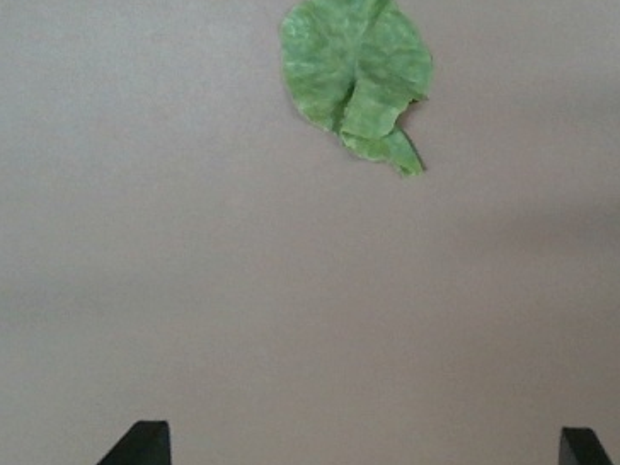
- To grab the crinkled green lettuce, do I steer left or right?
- To grasp the crinkled green lettuce, the jaws have to slide left.
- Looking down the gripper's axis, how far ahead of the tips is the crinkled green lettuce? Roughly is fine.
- The fingertips would come level with the crinkled green lettuce after a forward move of 13 inches.
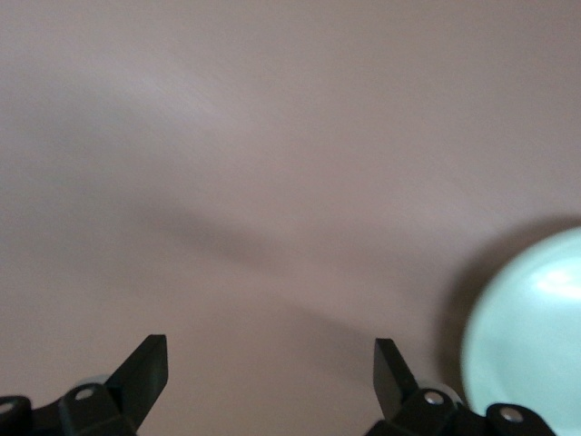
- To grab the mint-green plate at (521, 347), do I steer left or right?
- To grasp the mint-green plate, the jaws have to slide right.
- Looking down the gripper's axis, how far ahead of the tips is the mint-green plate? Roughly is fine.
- The fingertips would come level with the mint-green plate after a forward move of 4 inches.
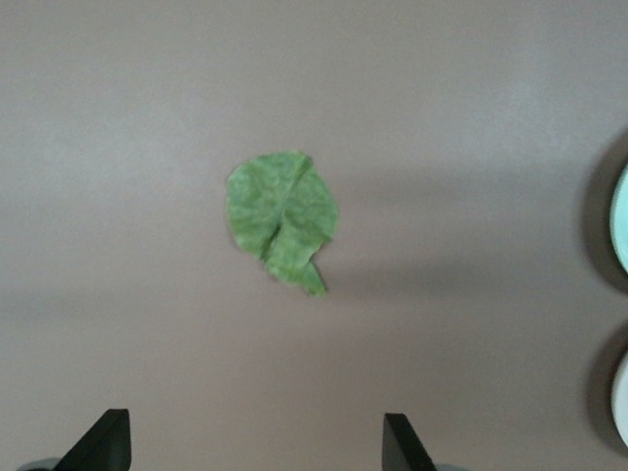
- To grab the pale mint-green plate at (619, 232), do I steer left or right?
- To grasp the pale mint-green plate at (619, 232), the jaws have to slide right.
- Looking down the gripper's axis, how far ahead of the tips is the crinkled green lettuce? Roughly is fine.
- The fingertips would come level with the crinkled green lettuce after a forward move of 11 inches.
